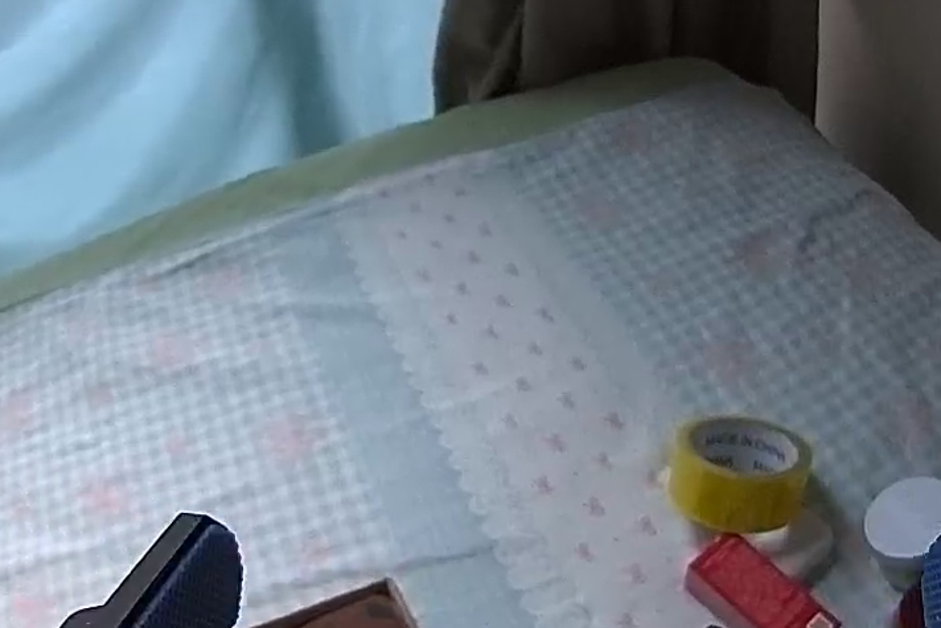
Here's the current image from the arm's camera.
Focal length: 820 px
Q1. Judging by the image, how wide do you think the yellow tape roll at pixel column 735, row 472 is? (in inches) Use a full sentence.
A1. Side to side, the width of the yellow tape roll at pixel column 735, row 472 is about 3.7 in.

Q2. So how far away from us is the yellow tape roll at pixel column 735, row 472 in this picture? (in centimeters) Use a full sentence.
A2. The yellow tape roll at pixel column 735, row 472 has a depth from the camera of 51.3 cm.

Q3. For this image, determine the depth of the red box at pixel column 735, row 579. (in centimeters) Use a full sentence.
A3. Measured from the camera, the red box at pixel column 735, row 579 is 49.4 cm away.

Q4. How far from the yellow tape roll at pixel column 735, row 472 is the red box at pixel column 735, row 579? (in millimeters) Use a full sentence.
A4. A straight line from the red box at pixel column 735, row 579 to the yellow tape roll at pixel column 735, row 472 would be 70 mm long.

